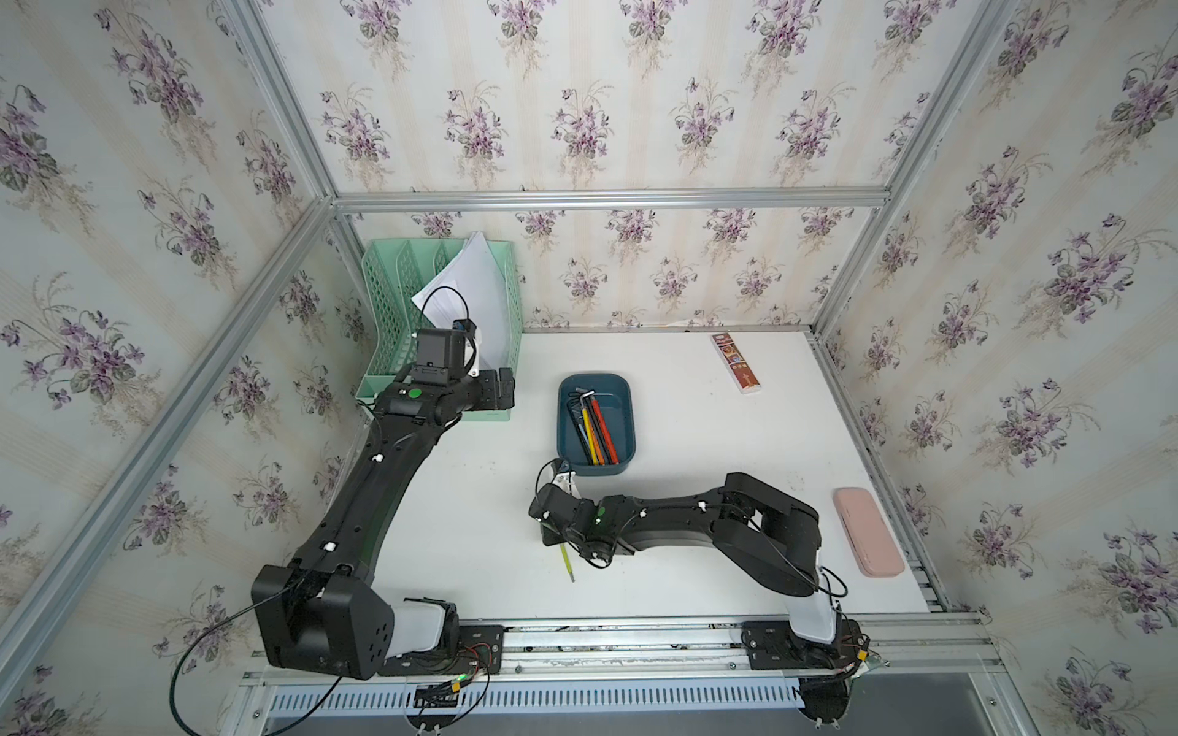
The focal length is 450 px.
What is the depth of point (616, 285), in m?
1.180
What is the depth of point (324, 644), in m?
0.413
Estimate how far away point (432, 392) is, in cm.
54.7
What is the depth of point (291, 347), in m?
0.874
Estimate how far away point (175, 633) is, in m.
0.618
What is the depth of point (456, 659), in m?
0.720
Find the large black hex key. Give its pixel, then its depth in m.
(575, 408), 1.064 m
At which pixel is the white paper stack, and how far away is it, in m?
(472, 285), 0.949 m
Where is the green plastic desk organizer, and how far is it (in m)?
(396, 271), 0.999 m
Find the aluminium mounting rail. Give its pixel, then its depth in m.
(538, 648), 0.759 m
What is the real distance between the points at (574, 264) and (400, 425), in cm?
72.0
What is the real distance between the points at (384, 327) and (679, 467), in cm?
78.1
